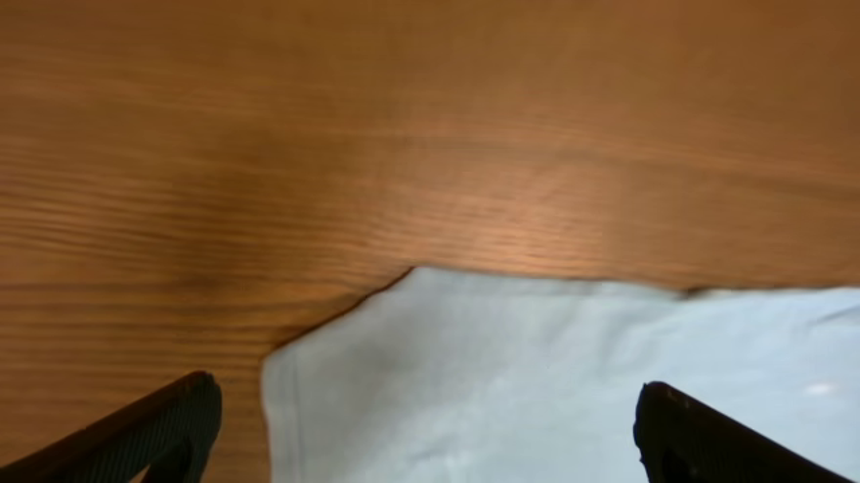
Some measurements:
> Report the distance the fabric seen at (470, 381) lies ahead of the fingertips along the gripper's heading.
To be level with the fabric seen at (470, 381), the gripper must still advance 10.0 cm.
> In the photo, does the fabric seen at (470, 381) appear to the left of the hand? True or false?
False
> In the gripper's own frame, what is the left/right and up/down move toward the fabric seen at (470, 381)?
The in-plane displacement from the gripper axis to the fabric seen at (470, 381) amounts to 2.1 cm right and 9.2 cm down.
